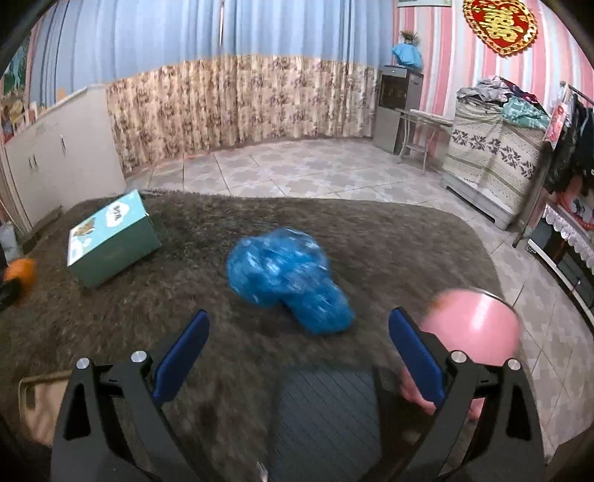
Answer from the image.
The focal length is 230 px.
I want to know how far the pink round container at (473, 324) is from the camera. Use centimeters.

10cm

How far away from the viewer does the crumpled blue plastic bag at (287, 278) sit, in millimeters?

149mm

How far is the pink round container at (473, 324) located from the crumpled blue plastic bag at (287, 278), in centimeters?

12cm

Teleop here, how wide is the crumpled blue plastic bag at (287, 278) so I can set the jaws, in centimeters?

5cm

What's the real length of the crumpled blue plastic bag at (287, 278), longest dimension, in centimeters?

9cm

